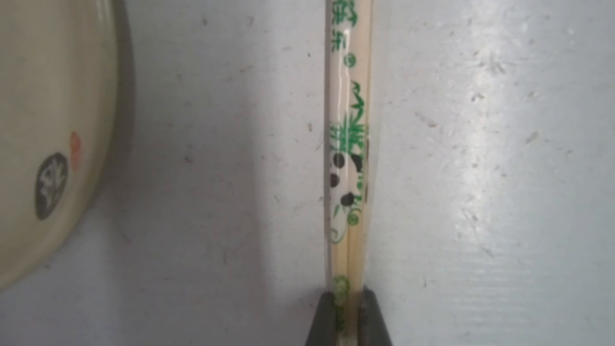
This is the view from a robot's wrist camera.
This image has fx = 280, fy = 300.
The alignment correction needed for the cream plate at (9, 27) in the gripper's frame is 4 inches to the left and 3 inches up.
